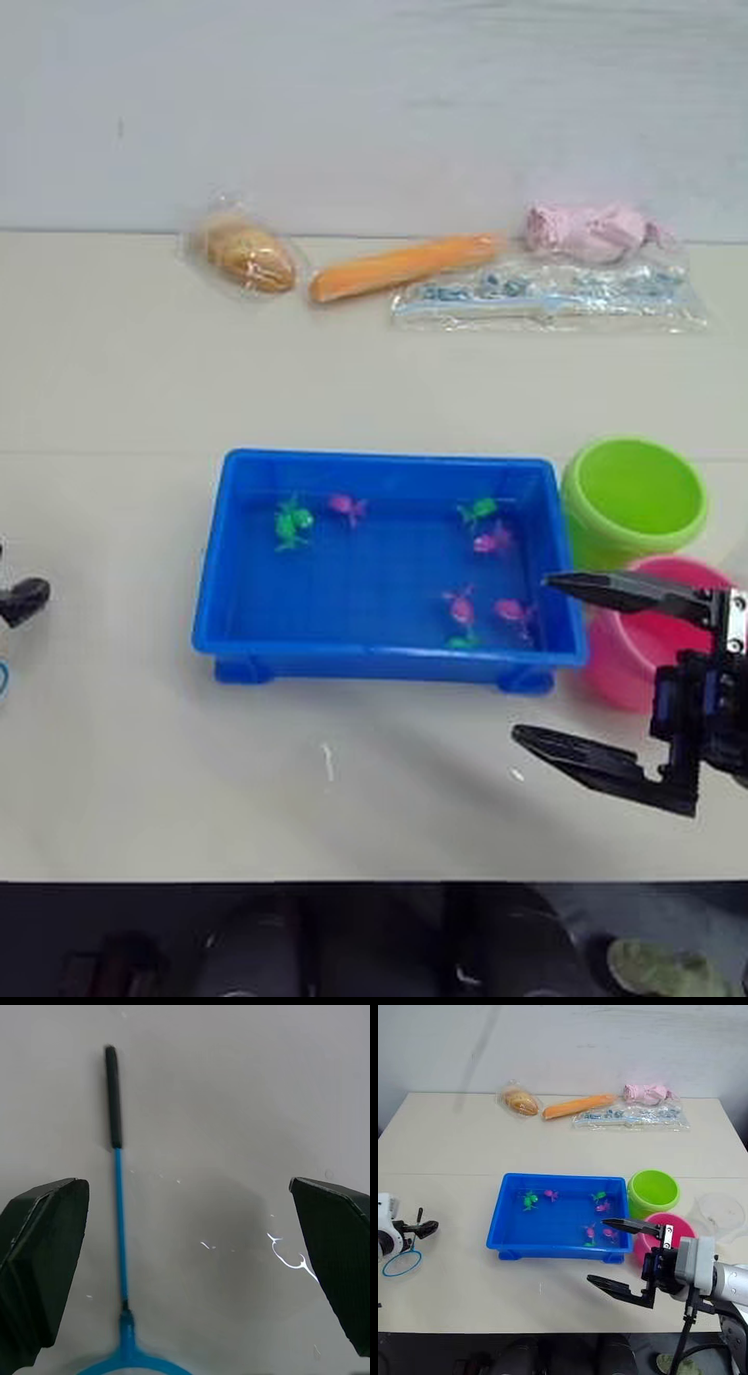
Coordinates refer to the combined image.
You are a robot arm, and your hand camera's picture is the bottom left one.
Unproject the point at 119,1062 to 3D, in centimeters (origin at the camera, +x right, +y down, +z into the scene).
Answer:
(-2.4, -4.7, 11.1)

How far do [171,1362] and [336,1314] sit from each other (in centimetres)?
5.6

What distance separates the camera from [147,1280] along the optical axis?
104mm

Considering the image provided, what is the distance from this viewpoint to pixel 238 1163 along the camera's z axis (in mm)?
111

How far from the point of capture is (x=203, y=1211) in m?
0.108

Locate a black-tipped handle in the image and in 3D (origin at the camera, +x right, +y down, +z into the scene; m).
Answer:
[116, 1167], at (-0.024, -0.008, 0.107)

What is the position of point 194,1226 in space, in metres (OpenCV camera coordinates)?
(0.003, 0.013, 0.107)

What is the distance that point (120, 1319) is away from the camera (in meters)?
0.101

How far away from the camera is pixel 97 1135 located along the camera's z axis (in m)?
0.108

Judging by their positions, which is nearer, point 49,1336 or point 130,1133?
point 49,1336

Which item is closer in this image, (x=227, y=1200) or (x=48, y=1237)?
(x=48, y=1237)

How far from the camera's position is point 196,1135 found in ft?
0.366

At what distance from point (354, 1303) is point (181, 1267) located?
5.4 cm

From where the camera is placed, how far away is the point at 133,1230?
4.16 inches

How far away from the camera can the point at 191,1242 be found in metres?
0.107

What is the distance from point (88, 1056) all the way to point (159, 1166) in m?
0.049

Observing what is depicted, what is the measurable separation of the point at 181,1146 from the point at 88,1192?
0.124ft
